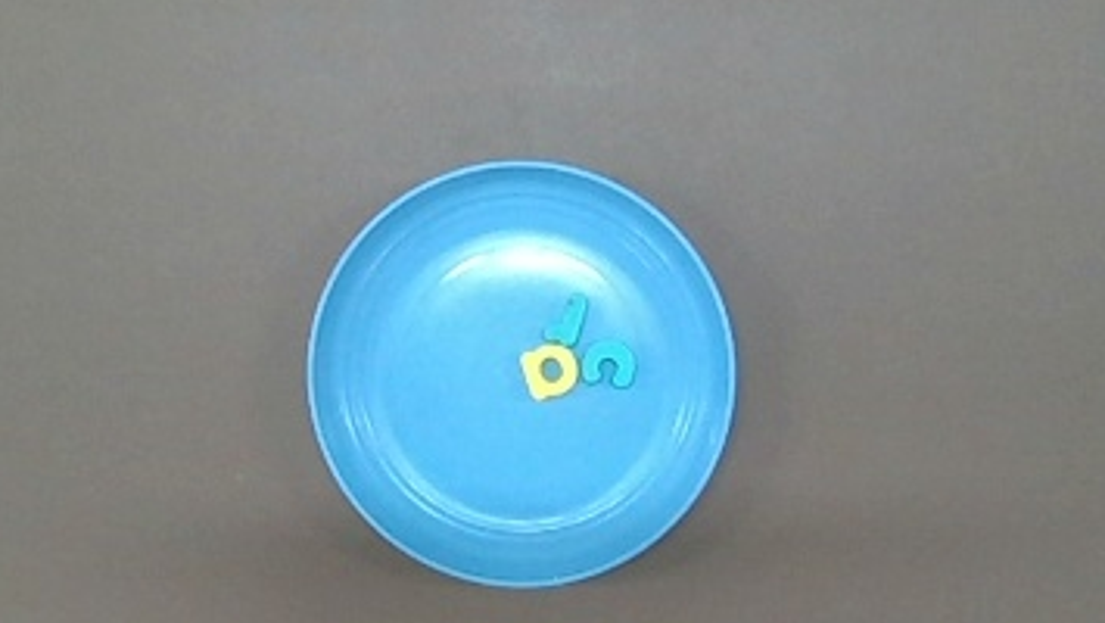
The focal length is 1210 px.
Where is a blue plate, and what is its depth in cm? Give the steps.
Location: (521, 347)
Edge pixels: (309, 373), (733, 373)
Apparent span = 733 - 309 = 424 px
True span: about 19.5 cm
Depth = focal length * true span / apparent span = 1210 * 19.5 / 424 = 55.6 cm
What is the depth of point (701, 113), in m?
0.557
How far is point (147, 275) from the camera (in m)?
0.580
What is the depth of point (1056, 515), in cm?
57.5
